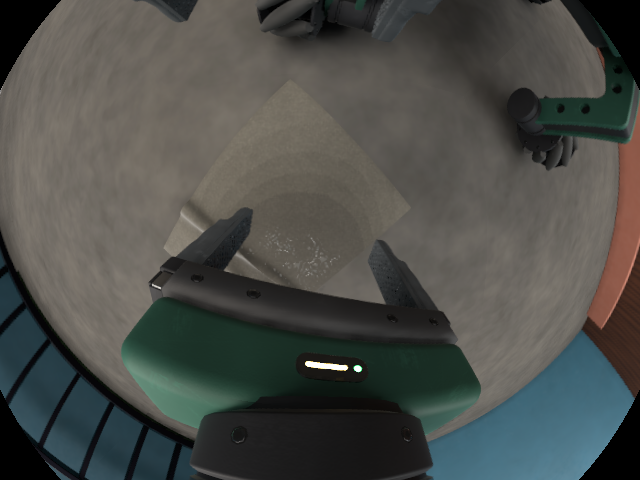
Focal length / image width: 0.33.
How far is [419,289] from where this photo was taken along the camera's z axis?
0.12 metres

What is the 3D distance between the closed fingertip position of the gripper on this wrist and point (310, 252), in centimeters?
12.2

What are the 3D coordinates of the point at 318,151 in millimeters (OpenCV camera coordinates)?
(-2, -111, 251)

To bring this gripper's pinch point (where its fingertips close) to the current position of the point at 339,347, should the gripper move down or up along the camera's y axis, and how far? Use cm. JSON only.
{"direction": "down", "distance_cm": 3.3}

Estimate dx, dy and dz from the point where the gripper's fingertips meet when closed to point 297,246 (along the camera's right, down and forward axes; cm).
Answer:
(-2.6, 1.2, 11.6)

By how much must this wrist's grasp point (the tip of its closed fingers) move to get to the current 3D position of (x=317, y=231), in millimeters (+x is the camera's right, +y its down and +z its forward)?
(3, -9, 108)

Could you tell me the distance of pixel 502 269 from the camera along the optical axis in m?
0.34

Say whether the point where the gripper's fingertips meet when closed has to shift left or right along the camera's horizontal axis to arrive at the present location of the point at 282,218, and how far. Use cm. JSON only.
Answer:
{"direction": "left", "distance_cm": 4.5}

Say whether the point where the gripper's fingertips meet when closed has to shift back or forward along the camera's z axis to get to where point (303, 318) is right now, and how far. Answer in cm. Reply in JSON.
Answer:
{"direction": "back", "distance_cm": 12.3}

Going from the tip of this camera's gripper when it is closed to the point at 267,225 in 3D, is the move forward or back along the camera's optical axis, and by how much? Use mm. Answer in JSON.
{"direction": "forward", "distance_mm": 102}

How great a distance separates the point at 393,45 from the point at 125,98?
1.388ft

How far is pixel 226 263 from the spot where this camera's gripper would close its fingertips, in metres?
0.08

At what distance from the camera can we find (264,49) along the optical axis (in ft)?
0.63

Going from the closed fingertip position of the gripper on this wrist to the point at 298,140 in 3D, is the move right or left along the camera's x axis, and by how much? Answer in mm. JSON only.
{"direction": "left", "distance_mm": 21}

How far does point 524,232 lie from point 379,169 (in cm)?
37.1

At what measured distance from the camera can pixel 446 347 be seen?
0.199 feet

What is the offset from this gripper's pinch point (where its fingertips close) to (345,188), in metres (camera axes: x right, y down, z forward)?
(0.039, -0.064, 0.085)

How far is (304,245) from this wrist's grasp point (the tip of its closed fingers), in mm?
117

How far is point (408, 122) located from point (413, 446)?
0.30 m

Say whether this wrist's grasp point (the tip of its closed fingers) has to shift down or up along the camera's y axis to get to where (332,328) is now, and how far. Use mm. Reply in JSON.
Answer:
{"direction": "down", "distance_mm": 30}
